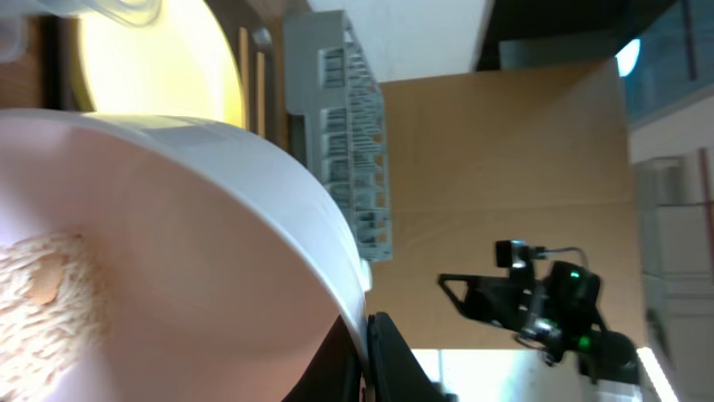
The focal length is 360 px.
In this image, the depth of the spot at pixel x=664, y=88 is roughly 89 inches.
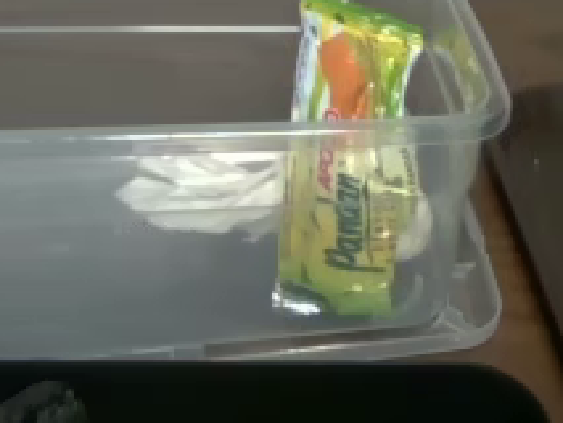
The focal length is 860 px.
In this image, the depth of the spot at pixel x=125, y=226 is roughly 11 inches.
